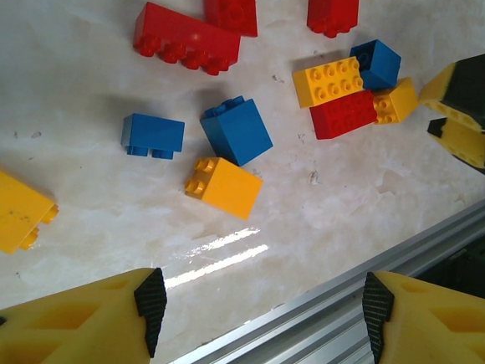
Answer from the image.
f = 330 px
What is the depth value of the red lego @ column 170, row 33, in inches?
The depth is 7.9in.

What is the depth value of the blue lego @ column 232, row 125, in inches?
The depth is 8.9in.

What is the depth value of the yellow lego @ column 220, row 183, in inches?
The depth is 8.7in.

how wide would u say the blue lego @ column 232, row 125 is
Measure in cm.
About 4.2cm across.

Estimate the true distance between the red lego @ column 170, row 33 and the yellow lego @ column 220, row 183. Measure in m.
They're about 0.099m apart.

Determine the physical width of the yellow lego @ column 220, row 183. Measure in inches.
1.2in

